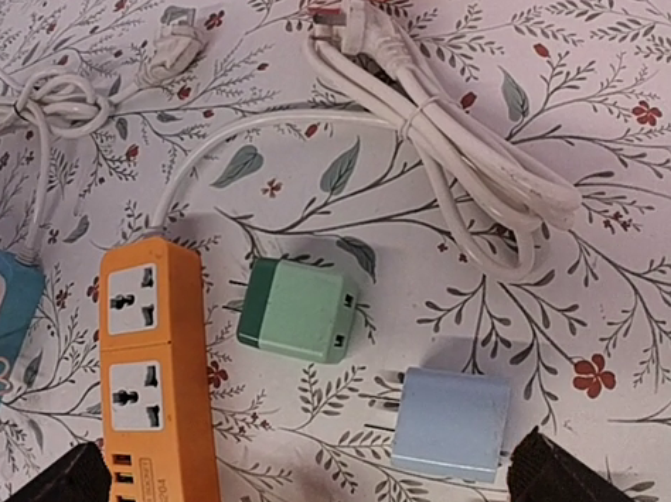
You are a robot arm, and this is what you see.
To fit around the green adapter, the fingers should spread 1.9 inches.
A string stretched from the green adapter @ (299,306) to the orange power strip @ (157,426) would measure 3.5 inches.
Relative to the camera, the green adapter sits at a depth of 7.9 inches.
